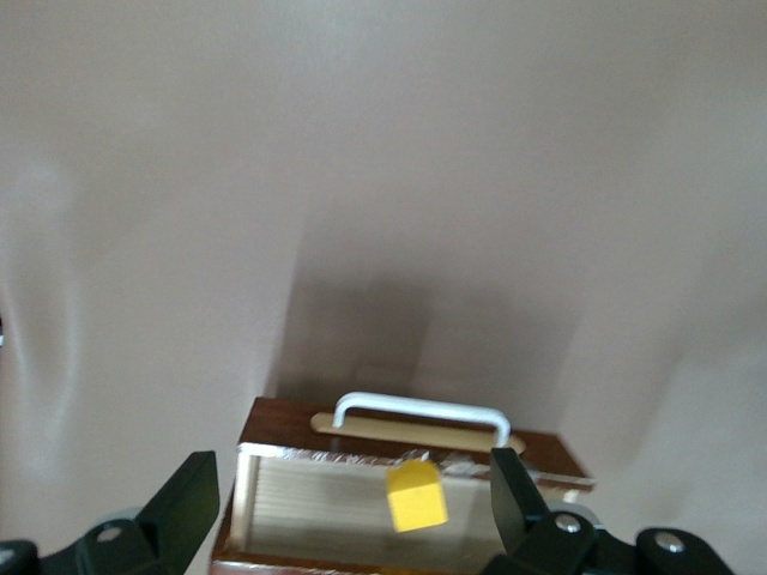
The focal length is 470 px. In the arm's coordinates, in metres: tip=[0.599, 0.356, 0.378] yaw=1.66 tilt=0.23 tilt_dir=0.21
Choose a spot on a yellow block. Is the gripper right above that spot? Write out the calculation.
Yellow block: pixel (414, 488)
Where the gripper would land: (363, 229)
Gap right in the picture ≈ 0.043 m
Gap up in the picture ≈ -0.208 m
Picture right, in the arm's axes = (cos(yaw), sin(yaw)) = (cos(1.66), sin(1.66)) = (-0.089, 0.996)
Picture up, in the arm's axes = (-sin(yaw), cos(yaw)) = (-0.996, -0.089)
Move = gap right × picture right + gap up × picture up = 0.043 × (-0.089, 0.996) + (-0.208) × (-0.996, -0.089) = (0.203, 0.061) m
New position = tip + move = (0.599, 0.356) + (0.203, 0.061) = (0.802, 0.417) m
Distance to move = √(0.203² + 0.061²) = 0.212 m
Lined up (within 0.02 m)? 0.212 ≥ 0.02, so no
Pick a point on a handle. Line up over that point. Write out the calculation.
Handle: pixel (424, 407)
Where the gripper would land: (363, 229)
Gap right in the picture ≈ 0.053 m
Gap up in the picture ≈ -0.134 m
Picture right, in the arm's axes = (cos(yaw), sin(yaw)) = (cos(1.66), sin(1.66)) = (-0.089, 0.996)
Picture up, in the arm's axes = (-sin(yaw), cos(yaw)) = (-0.996, -0.089)
Move = gap right × picture right + gap up × picture up = 0.053 × (-0.089, 0.996) + (-0.134) × (-0.996, -0.089) = (0.129, 0.065) m
New position = tip + move = (0.599, 0.356) + (0.129, 0.065) = (0.728, 0.421) m
Distance to move = √(0.129² + 0.065²) = 0.144 m
Lined up before moving (within 0.02 m)? 0.144 ≥ 0.02, so no
